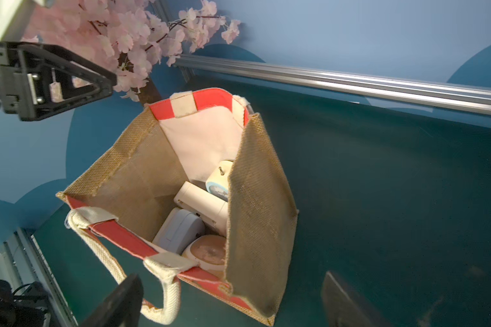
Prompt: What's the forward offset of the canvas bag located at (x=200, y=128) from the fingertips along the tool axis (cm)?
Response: Around 30.4 cm to go.

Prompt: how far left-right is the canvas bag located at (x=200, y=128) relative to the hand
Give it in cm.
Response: That's 4.3 cm to the left.

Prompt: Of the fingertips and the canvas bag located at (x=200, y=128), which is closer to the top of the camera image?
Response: The canvas bag located at (x=200, y=128) is closer to the top edge than the fingertips.

